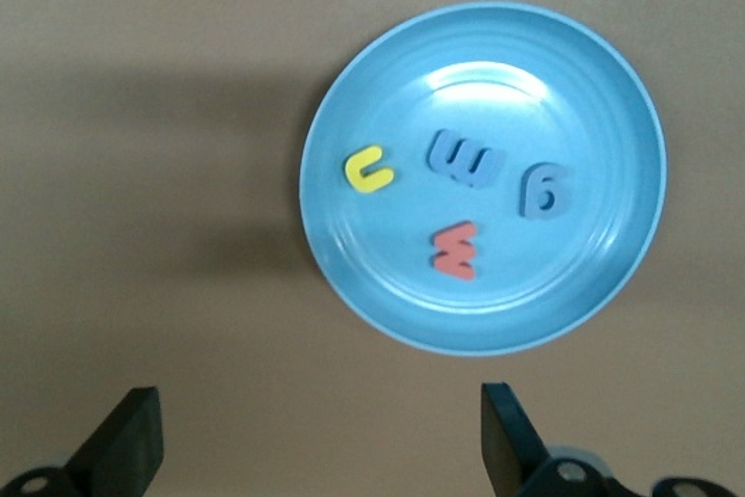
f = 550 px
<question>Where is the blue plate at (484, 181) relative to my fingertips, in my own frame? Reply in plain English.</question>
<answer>Head 8 centimetres right, 5 centimetres up and 15 centimetres forward.</answer>
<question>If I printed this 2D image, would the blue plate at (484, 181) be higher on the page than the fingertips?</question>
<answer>Yes.</answer>
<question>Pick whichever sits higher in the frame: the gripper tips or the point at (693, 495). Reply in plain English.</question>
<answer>In the frame, the gripper tips appear higher than the point at (693, 495).</answer>
